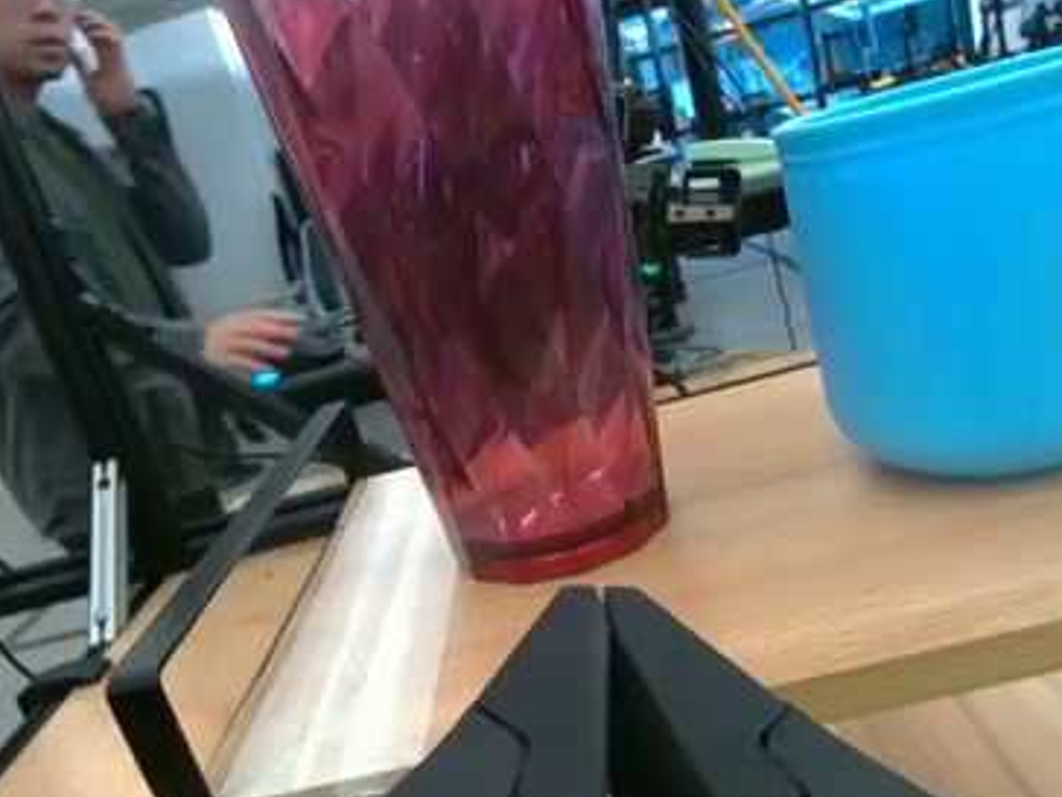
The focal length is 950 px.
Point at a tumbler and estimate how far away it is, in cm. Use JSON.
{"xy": [418, 33], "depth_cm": 19.9}
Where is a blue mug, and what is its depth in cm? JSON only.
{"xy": [975, 179], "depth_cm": 19.5}
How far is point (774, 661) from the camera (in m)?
0.186
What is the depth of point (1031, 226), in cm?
19.7
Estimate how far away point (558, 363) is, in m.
0.230
